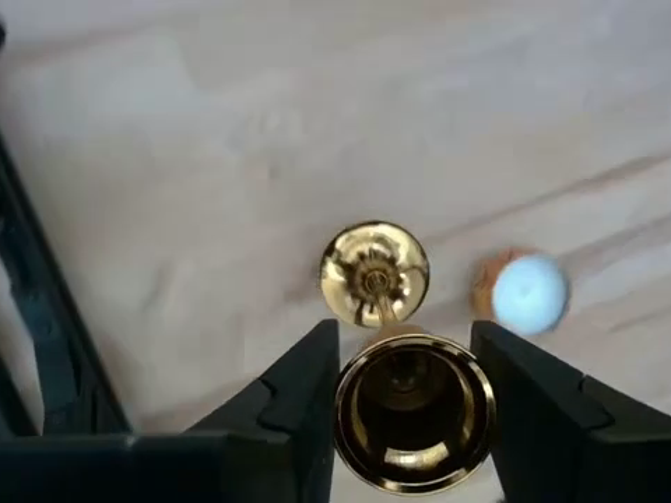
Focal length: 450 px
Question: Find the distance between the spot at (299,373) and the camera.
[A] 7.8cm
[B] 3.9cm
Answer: [A]

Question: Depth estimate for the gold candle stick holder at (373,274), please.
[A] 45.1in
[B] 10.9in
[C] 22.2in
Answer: [B]

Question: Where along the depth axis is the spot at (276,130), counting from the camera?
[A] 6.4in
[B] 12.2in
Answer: [B]

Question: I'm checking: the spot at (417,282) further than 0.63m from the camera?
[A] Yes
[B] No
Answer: [B]

